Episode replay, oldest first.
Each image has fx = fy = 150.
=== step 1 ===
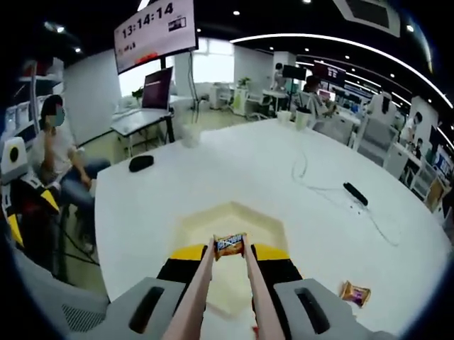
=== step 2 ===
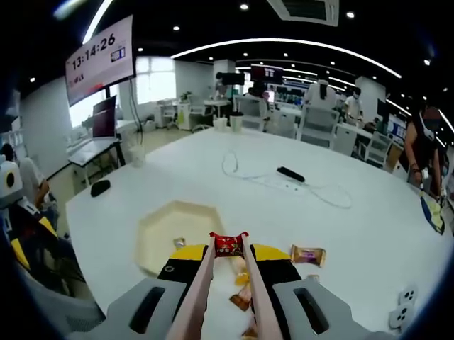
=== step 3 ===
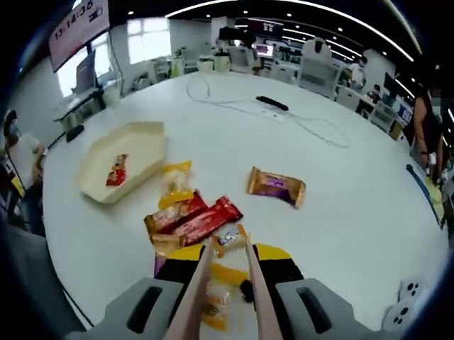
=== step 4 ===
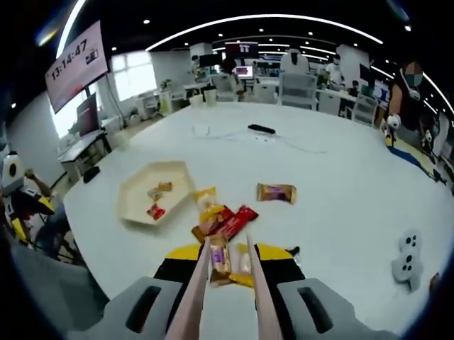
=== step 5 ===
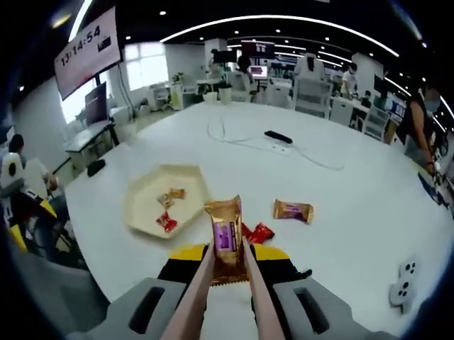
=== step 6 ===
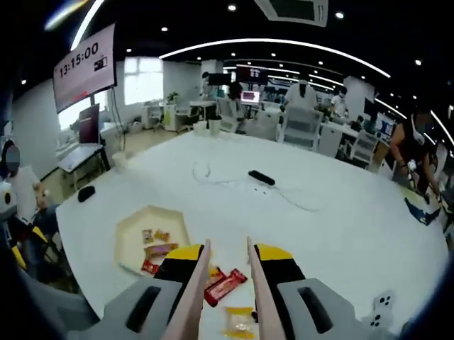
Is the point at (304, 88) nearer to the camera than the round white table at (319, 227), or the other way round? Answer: It looks like the round white table at (319, 227) is nearer.
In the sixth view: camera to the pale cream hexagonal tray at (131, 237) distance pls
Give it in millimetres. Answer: Somewhere near 309 mm.
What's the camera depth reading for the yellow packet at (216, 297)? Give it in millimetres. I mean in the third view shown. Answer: Close to 104 mm.
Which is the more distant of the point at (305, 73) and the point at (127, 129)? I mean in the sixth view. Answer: Probably the point at (127, 129).
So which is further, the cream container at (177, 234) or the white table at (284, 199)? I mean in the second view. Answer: The white table is deeper.
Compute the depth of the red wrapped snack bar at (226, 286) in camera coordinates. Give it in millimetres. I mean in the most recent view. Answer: Somewhere near 231 mm.
